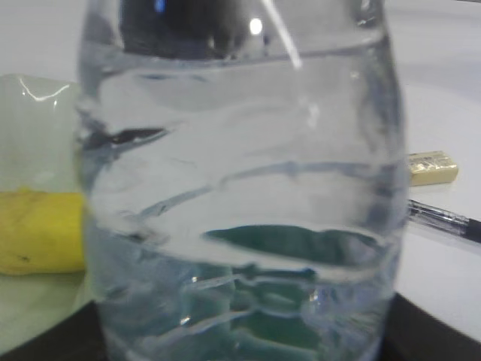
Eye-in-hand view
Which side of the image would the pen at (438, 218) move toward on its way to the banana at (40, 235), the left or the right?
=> Left
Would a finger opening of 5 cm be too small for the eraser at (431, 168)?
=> No
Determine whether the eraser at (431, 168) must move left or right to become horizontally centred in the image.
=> Left
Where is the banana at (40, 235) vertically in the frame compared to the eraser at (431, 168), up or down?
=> Down
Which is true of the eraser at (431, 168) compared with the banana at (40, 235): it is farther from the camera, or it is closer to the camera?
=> Farther
